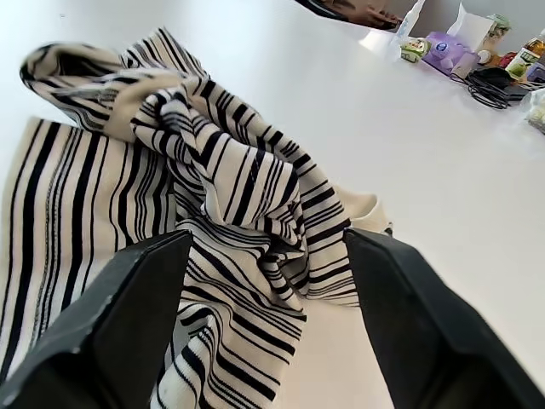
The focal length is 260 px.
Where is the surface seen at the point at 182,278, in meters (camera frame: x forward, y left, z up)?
(0.094, 0.032, -0.021)

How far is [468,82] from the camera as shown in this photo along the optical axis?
659 millimetres

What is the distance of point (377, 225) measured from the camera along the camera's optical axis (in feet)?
0.609

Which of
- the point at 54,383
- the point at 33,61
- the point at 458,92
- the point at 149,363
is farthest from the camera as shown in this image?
the point at 458,92

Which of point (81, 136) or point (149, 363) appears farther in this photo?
point (81, 136)

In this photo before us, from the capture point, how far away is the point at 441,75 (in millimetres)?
641

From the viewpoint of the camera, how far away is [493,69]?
65.7cm

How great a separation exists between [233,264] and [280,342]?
4.6 centimetres

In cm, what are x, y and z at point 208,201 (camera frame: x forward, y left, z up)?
(11.8, 2.9, 0.8)

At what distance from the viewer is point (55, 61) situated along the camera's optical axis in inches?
4.81

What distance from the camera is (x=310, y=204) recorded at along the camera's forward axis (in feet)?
0.476

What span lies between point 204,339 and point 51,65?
0.483 feet

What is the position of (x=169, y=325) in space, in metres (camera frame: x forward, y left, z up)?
(0.083, 0.033, -0.034)

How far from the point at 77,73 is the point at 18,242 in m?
0.088

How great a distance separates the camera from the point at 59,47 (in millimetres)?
122

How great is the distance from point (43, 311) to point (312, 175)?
14.4 cm

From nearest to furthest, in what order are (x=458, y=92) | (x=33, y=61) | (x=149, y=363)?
1. (x=149, y=363)
2. (x=33, y=61)
3. (x=458, y=92)

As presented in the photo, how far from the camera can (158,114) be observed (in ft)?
0.407

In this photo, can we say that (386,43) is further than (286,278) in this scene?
Yes

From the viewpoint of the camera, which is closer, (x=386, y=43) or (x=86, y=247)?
(x=86, y=247)

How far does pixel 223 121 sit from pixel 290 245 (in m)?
0.074

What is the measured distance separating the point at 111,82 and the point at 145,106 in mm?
20

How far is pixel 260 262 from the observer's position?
0.138 m
